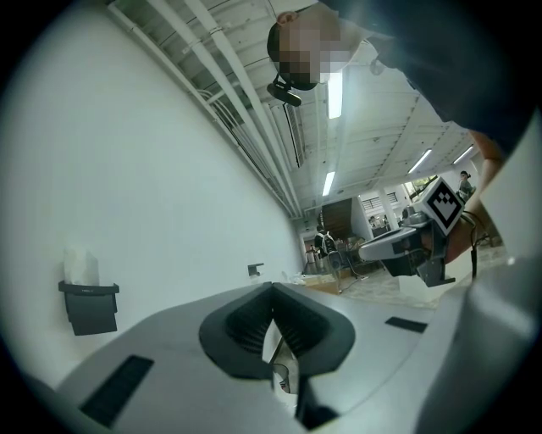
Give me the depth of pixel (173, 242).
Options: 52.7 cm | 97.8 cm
52.7 cm
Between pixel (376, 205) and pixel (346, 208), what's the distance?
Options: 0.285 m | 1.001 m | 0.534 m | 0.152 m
1.001 m
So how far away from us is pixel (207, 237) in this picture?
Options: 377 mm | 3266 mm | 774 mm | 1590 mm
774 mm
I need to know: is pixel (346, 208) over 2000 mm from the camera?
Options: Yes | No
Yes
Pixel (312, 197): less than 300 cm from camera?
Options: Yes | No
No
